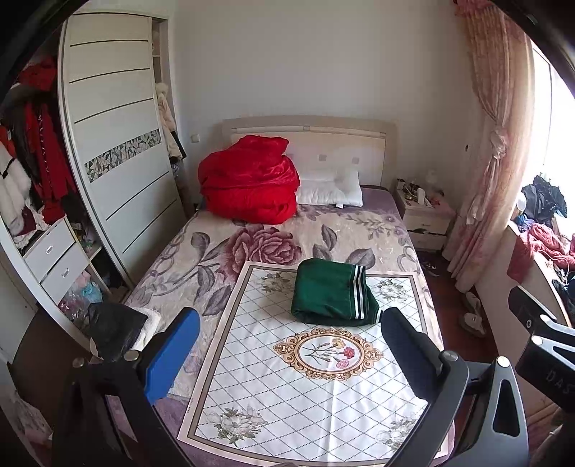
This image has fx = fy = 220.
**Is the patterned white mat at (288,388) farther from the camera than pixel (219,240), or is it the other way around?**
Pixel (219,240)

**Please verify whether the lens is less than 2200 millimeters from the bed at (219,244).**
Yes

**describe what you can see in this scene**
it's a bedroom with a bed covered in a floral spread, and a white patterned mat with a folded dark green cloth on top. a red bundle of bedding and a white pillow sit near the headboard. there's an open wardrobe full of clothes on the left, and a pink curtain and a pile of clothes by the window on the right.

**Range to pixel (176,283)?**
901 millimeters

**How far is pixel (240,64) from me, looking through this camera?**
1796 millimeters

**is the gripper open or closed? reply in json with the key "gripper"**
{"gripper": "open"}

